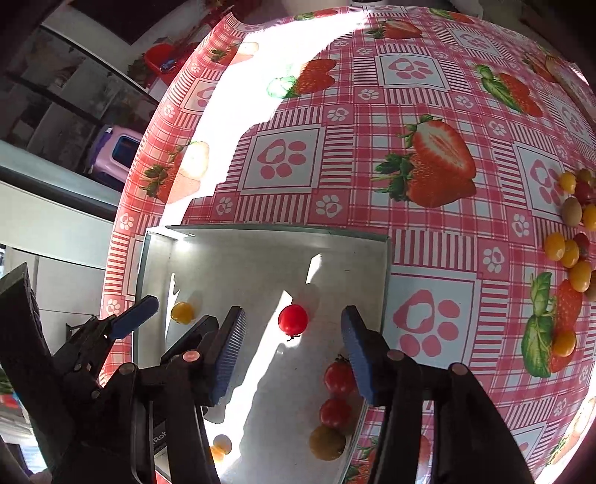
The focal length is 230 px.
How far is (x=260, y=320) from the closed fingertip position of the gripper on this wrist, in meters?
0.044

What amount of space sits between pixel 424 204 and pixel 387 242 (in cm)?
5.3

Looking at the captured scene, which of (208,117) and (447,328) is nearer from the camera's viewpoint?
(447,328)

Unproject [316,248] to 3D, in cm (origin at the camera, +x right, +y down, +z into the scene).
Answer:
(1.7, -0.4, 15.6)

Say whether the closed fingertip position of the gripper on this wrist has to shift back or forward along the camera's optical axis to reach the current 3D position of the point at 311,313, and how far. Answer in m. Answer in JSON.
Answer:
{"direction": "forward", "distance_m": 0.022}

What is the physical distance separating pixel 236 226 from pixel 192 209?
9.6 centimetres

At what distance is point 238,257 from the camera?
0.181 m

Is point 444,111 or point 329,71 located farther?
point 329,71

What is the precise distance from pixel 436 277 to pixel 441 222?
37mm

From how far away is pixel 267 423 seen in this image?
14.4 centimetres

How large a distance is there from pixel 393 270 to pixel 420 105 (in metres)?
0.151

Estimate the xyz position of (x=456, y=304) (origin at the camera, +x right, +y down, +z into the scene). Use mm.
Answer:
(106, 32, 118)

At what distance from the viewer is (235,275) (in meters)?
0.179

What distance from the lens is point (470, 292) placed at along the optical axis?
0.116m

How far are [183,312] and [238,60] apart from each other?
0.365 meters

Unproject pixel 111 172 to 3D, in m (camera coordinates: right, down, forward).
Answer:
(-1.010, -0.460, 0.929)

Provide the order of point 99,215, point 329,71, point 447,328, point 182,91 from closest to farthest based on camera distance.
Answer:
point 447,328, point 329,71, point 182,91, point 99,215

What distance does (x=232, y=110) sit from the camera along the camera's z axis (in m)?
0.232

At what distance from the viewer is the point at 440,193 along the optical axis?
0.134m

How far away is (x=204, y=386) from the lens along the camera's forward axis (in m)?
0.067

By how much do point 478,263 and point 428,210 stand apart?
5.1 centimetres

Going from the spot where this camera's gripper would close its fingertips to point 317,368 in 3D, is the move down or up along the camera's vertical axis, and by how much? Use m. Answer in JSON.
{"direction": "down", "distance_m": 0.041}

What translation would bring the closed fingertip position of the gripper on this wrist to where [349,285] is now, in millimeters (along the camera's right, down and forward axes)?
(36, -16, 16)

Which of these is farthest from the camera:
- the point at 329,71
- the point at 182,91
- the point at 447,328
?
the point at 182,91

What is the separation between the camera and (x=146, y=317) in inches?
6.74

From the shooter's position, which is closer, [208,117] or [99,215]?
[208,117]

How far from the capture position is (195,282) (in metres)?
0.194
